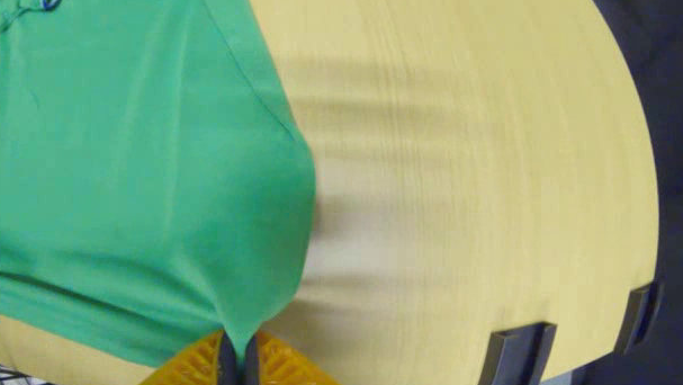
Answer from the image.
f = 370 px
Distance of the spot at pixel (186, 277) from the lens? 20.0 centimeters.
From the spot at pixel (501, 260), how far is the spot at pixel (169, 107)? 26.0 centimeters.
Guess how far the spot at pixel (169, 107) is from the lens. 21.6 centimeters.
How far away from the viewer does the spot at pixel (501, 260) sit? 23.6 centimeters.
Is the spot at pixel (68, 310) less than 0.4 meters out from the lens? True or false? True.
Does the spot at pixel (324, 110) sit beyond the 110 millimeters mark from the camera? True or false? True.
